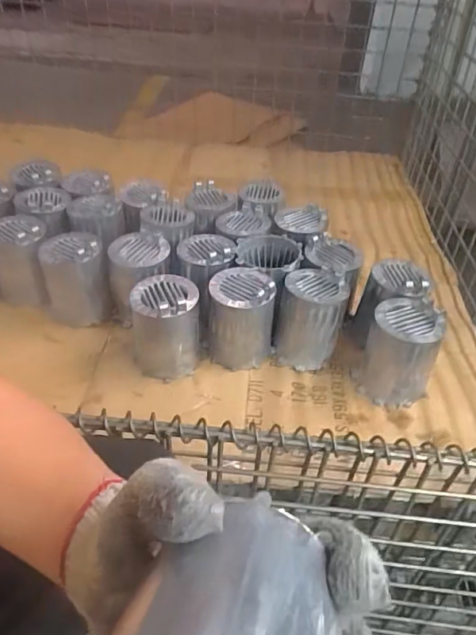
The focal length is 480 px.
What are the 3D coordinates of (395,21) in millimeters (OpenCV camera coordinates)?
(344, -646, 1041)

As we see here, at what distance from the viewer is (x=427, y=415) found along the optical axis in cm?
61.8

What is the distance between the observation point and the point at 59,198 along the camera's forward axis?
781 mm

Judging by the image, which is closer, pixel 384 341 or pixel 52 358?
pixel 384 341

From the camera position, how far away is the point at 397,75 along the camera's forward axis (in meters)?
1.184

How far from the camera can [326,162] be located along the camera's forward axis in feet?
4.089

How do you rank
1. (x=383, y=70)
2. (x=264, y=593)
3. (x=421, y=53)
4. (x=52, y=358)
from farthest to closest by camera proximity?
1. (x=383, y=70)
2. (x=421, y=53)
3. (x=52, y=358)
4. (x=264, y=593)

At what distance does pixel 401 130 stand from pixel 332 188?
0.221 meters

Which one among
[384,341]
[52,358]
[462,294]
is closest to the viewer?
[384,341]

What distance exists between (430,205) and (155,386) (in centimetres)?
72.0

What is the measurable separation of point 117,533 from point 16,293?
587 mm

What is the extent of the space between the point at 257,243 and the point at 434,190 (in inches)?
19.80

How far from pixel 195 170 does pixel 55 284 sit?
0.685 m

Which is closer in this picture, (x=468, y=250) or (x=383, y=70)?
(x=468, y=250)

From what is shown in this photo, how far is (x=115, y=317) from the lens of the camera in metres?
0.736

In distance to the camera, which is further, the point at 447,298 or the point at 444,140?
the point at 444,140

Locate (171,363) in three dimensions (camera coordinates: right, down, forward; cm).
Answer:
(-8.8, 6.1, 63.5)

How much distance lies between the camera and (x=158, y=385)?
641 millimetres

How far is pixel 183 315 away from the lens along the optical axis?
23.50 inches

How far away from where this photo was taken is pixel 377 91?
49.53 inches

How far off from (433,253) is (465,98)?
28.8 centimetres

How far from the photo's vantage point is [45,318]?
73.1 centimetres

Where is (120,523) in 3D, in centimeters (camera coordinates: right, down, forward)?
(-5.7, 10.1, 23.5)
